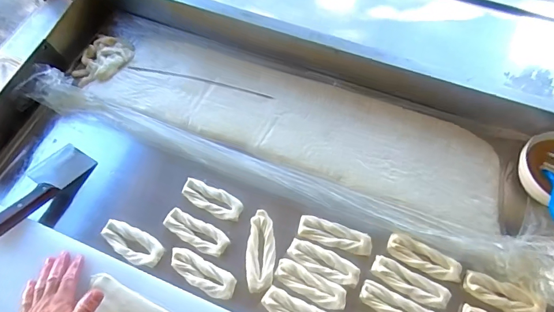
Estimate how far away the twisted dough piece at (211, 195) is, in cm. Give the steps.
Edges: (184, 184), (240, 214)
Real size ≈ 10.1 cm
Size in the image = √((240 - 184)² + (214 - 184)²) = 64 px
Focal length ≈ 380 px
Distance = focal length × real size / size in the image = 380 × 10.1 / 64 = 60.0 cm
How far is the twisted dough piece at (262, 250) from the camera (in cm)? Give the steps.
Edges: (260, 209), (260, 293)
Real size ≈ 12.7 cm
Size in the image = 293 - 209 = 84 px
Distance = focal length × real size / size in the image = 380 × 12.7 / 84 = 57.5 cm
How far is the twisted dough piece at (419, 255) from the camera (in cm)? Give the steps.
Edges: (388, 240), (460, 276)
Real size ≈ 11.9 cm
Size in the image = √((460 - 388)² + (276 - 240)²) = 80 px
Distance = focal length × real size / size in the image = 380 × 11.9 / 80 = 56.5 cm
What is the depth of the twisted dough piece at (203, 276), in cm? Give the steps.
Edges: (171, 256), (233, 291)
Real size ≈ 10.5 cm
Size in the image = √((233 - 171)² + (291 - 256)²) = 71 px
Distance = focal length × real size / size in the image = 380 × 10.5 / 71 = 56.2 cm
